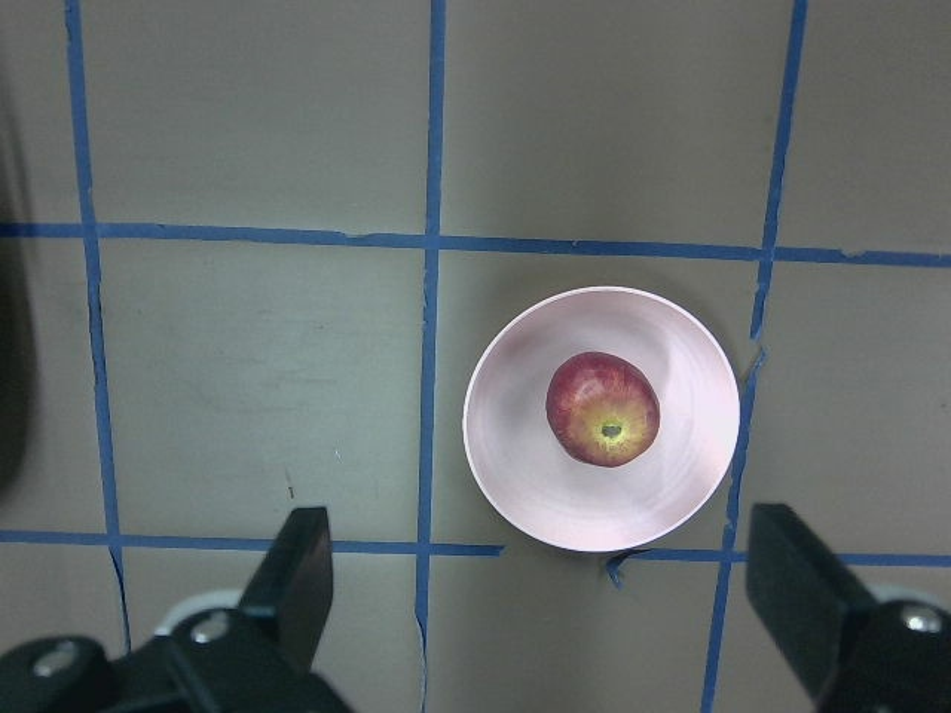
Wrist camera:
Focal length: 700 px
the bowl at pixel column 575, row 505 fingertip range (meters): 0.373
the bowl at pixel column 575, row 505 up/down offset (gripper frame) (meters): down: 0.147
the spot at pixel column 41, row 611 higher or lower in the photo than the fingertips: lower
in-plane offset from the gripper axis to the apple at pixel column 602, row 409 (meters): right: 0.054, down: 0.053
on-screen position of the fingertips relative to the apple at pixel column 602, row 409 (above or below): below
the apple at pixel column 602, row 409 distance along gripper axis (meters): 0.273
